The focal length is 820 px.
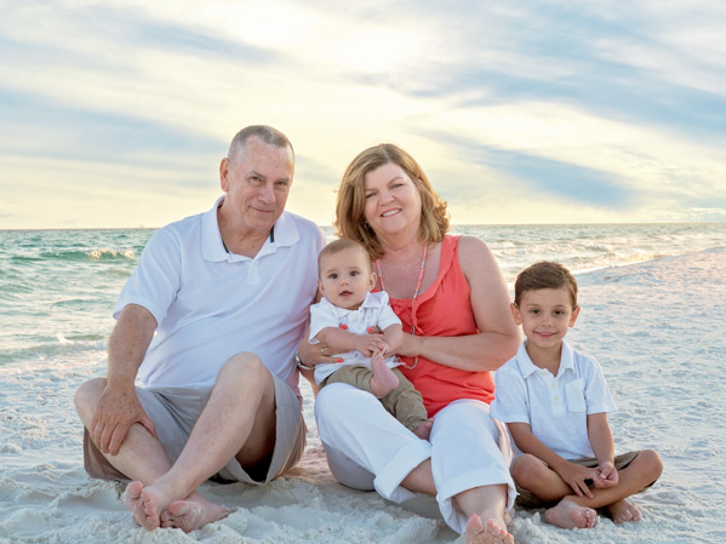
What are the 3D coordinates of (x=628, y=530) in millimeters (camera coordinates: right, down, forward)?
(1056, 1028, 3279)

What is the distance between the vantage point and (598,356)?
7.62 metres

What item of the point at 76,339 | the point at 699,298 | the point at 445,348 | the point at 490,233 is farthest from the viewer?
the point at 490,233

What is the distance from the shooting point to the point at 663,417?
521 cm

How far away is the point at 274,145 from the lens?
3.85 m

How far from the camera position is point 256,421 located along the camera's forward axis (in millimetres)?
3575

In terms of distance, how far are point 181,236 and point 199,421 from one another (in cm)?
102

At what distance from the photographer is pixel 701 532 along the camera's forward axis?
10.6 feet

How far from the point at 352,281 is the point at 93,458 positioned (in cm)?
147

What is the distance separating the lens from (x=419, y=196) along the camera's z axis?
4036 mm

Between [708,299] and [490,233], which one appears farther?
[490,233]

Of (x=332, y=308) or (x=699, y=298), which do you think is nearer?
(x=332, y=308)

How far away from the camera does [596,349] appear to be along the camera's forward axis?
8.01 metres

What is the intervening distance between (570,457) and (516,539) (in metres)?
0.59

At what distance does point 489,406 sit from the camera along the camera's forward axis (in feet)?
12.3

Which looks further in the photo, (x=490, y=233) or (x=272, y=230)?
(x=490, y=233)

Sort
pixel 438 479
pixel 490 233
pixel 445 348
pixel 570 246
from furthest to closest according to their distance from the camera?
1. pixel 490 233
2. pixel 570 246
3. pixel 445 348
4. pixel 438 479

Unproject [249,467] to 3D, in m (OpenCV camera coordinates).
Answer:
(-0.53, 0.91, 3.81)

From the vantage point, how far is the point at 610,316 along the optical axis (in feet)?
34.2

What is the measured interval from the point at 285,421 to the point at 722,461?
228 centimetres

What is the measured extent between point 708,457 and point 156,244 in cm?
302

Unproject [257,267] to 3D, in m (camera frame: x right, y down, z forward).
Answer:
(-0.51, -0.02, 3.92)

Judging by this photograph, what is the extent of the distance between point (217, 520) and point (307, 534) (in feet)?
1.22
